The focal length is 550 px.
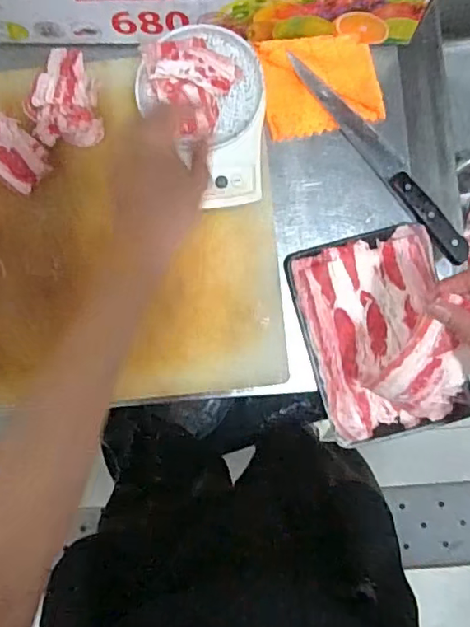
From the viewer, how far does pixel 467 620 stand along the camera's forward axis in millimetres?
1169

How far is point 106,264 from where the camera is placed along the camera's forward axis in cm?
61.1

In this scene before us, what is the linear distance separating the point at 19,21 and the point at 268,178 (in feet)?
1.08

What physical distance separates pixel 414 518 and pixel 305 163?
1.10 metres

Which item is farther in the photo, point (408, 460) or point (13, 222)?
point (408, 460)

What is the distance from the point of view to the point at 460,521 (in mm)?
1398

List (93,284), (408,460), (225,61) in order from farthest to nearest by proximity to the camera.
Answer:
(408,460), (93,284), (225,61)

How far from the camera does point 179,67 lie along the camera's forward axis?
1.778 feet

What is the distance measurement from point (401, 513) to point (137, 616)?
1.06 metres

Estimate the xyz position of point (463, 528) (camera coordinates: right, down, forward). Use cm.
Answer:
(55.6, 52.0, 139.7)

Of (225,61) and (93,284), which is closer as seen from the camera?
(225,61)

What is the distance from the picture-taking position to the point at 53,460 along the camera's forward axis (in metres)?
0.38

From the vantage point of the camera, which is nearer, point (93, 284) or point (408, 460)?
point (93, 284)

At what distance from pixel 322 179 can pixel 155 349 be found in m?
0.28

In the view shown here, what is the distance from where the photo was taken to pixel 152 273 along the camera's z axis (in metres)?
0.61

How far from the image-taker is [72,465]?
39.2 cm

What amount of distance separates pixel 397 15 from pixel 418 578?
3.773ft

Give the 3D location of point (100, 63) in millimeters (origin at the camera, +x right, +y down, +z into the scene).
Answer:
(-160, -296, 622)

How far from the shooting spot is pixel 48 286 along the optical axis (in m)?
0.62

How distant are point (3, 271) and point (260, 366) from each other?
12.39 inches

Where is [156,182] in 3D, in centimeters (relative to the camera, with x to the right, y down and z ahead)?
(-8.8, -14.7, 59.8)

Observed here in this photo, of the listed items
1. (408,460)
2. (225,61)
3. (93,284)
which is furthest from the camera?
(408,460)

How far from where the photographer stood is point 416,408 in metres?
0.53
